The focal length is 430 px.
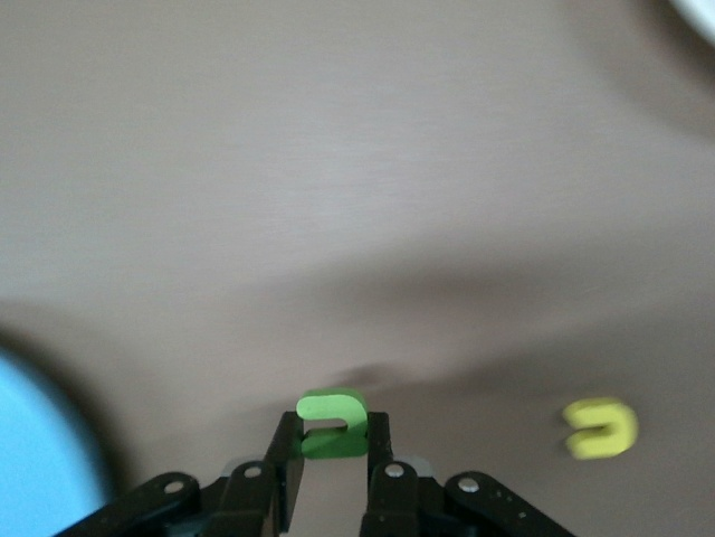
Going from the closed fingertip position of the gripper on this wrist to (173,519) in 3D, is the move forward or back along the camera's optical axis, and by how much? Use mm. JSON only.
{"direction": "back", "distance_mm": 61}

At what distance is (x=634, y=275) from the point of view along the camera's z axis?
0.185 m

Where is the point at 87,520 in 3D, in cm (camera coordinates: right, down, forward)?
(-6.2, 5.6, 9.7)

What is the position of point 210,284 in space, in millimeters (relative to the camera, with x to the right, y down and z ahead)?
(-70, 5, 202)

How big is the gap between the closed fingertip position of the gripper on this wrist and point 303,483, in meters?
0.062

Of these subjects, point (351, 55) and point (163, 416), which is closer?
point (351, 55)

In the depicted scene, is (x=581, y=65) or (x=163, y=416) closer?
(x=581, y=65)

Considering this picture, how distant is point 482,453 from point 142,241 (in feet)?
0.613

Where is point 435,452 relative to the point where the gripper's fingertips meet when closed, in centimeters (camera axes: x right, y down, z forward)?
(4.5, 2.1, 3.7)

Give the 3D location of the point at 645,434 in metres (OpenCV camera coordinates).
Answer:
(0.127, 0.072, 0.192)

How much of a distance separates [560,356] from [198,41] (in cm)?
21.3

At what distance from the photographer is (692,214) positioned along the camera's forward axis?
180mm

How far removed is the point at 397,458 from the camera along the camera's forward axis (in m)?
0.126

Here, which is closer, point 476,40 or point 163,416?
point 476,40

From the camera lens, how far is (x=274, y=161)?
19.4cm

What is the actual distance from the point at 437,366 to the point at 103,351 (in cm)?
16.1

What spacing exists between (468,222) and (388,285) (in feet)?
0.148

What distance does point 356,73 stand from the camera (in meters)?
0.186

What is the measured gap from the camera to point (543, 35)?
178 millimetres

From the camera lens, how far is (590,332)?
189 mm

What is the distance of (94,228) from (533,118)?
20.6 centimetres

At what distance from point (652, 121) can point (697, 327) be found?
0.090 meters

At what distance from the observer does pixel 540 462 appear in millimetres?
197

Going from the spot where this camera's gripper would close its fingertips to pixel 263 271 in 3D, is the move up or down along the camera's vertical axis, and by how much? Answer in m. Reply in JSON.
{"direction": "up", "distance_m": 0.063}

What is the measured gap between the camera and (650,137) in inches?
7.04
